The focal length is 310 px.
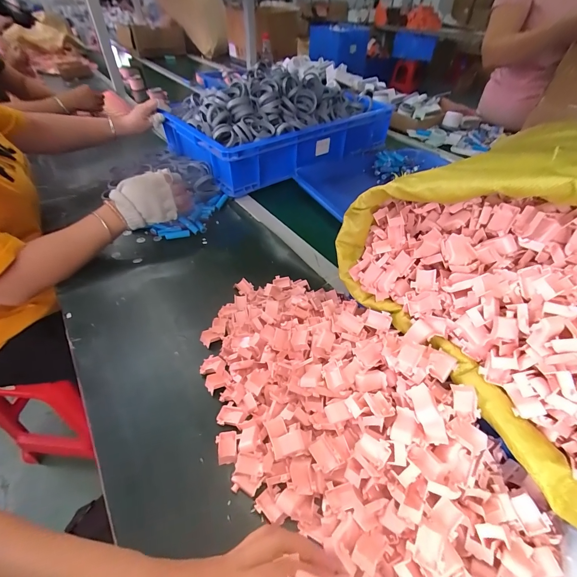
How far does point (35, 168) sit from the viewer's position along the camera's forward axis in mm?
919

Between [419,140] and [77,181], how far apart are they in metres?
1.12

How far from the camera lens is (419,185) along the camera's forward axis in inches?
13.35

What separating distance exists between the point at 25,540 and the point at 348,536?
0.901 ft

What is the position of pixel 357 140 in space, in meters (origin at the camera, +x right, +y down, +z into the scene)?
(0.199, -0.432, 0.900)

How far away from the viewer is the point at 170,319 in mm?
503

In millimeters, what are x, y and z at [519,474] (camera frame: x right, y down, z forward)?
(228, 184, 305)

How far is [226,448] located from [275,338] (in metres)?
0.14

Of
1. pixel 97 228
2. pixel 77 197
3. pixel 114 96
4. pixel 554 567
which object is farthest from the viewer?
pixel 114 96

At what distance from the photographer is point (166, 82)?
1.80 m

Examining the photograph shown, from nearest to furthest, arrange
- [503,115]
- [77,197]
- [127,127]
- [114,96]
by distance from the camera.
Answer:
1. [77,197]
2. [127,127]
3. [503,115]
4. [114,96]

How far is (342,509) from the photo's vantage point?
29.7 cm

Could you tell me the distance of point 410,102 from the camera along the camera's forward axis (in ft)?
3.71

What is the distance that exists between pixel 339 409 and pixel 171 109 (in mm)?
988

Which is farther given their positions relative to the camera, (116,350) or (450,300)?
(116,350)

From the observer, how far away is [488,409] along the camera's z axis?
0.29 meters

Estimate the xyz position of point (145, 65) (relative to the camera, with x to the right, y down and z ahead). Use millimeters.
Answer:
(-1001, -1564, 2166)

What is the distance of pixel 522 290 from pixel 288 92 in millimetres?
792

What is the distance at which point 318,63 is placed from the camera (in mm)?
1409

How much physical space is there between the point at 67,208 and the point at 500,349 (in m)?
0.89

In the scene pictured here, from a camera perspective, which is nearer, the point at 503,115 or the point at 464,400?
the point at 464,400

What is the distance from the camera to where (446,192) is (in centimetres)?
32.4

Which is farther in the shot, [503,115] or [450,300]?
[503,115]
